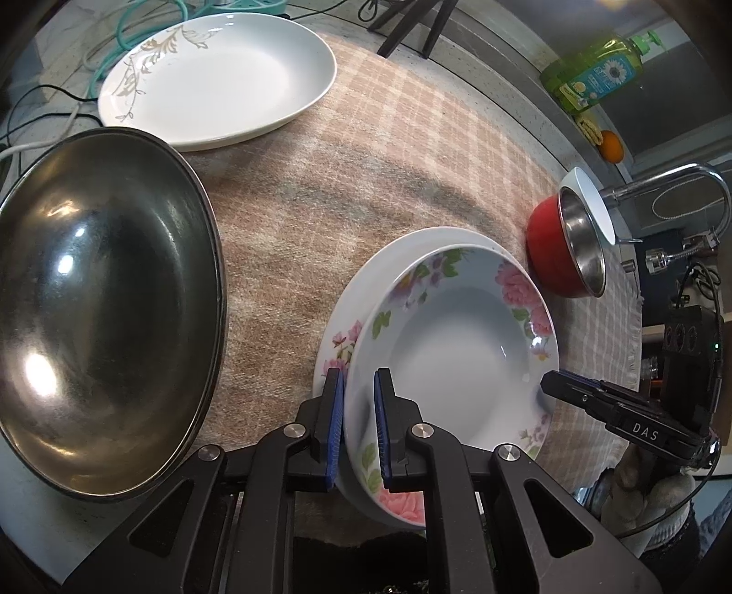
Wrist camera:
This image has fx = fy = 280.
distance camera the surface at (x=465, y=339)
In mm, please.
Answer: Roughly 178 millimeters from the viewpoint.
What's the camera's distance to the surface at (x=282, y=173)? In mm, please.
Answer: It's 159 millimeters away.
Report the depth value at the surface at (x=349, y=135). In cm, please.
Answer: 17.9 centimeters.
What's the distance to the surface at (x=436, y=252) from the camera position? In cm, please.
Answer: I'd estimate 14.3 centimeters.
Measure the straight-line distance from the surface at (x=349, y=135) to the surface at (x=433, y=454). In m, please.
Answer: Somewhere around 0.200 meters.
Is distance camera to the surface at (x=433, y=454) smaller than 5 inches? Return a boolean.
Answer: True
